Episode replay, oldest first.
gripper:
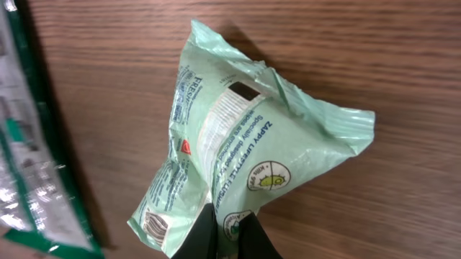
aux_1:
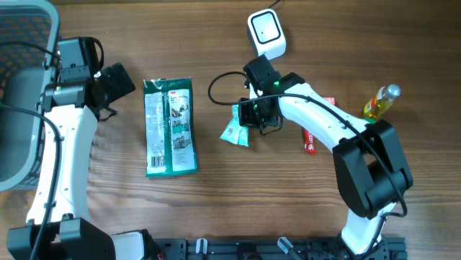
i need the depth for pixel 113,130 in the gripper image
15.9 cm

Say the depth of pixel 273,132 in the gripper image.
7.1 cm

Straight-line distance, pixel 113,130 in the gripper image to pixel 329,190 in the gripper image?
13.9 cm

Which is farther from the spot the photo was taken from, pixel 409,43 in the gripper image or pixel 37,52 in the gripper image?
pixel 37,52 in the gripper image

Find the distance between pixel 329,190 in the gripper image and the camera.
11.9 cm

